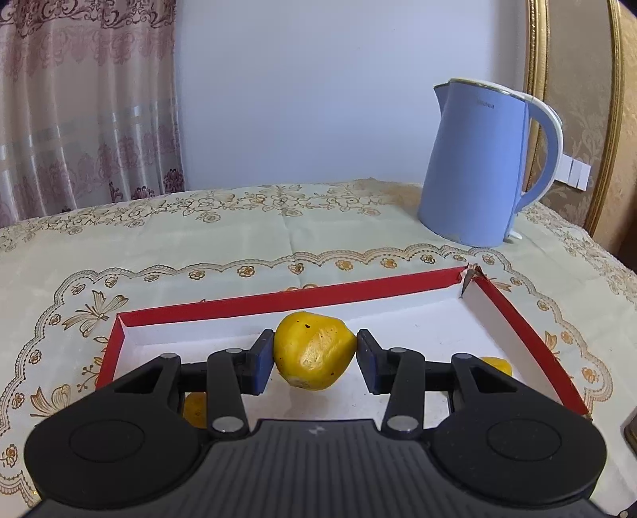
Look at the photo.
Query: For this image, determine the depth of pixel <507, 170>. (Unit: centimetres)
Result: 33.3
Query: How much distance separates the camera from pixel <400, 214>, in centimetres?
Result: 45.1
Query: As seen in the photo, which lies farther from the camera: pixel <483, 202> or pixel <383, 176>?
Result: pixel <383, 176>
